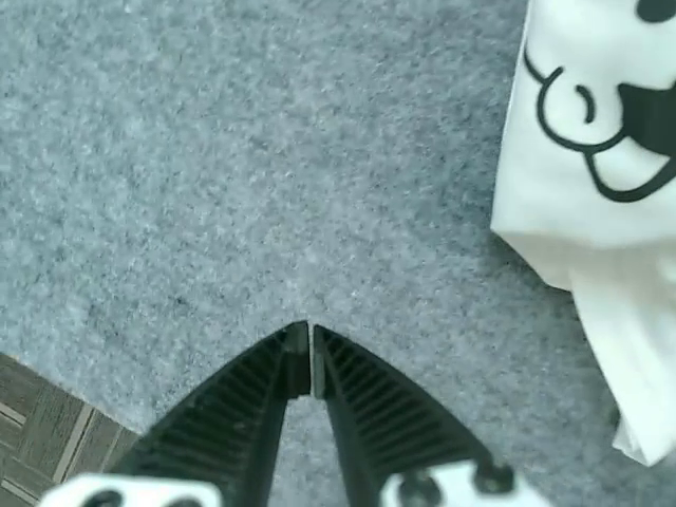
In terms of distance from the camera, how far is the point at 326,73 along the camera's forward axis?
0.617ft

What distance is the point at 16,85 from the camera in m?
0.212

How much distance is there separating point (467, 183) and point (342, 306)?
73 mm

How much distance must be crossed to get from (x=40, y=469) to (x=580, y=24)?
1.365 m

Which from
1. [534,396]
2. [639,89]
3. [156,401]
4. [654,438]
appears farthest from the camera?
[156,401]

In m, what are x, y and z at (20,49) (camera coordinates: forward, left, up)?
(0.208, 0.138, 0.090)

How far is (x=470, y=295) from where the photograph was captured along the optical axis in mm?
197

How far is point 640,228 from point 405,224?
0.270 feet

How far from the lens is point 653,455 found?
0.170m

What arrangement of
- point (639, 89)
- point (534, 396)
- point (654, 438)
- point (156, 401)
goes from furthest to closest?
1. point (156, 401)
2. point (534, 396)
3. point (654, 438)
4. point (639, 89)

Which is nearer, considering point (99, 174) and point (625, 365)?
point (625, 365)

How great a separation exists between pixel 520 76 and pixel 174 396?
0.202 m

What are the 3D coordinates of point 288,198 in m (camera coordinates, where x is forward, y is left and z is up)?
(0.201, 0.020, 0.024)

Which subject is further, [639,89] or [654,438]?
[654,438]

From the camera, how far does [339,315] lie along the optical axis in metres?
0.209

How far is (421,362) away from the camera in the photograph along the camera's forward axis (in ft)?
0.679

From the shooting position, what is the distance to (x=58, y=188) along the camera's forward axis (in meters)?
0.219

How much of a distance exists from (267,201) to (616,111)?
0.424 feet

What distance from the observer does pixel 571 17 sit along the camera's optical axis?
13.5 cm

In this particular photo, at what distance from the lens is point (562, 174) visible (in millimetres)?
147

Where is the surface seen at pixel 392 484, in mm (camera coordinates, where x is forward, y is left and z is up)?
(77, -9, -37)

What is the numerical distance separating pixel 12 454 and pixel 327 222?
129.2cm
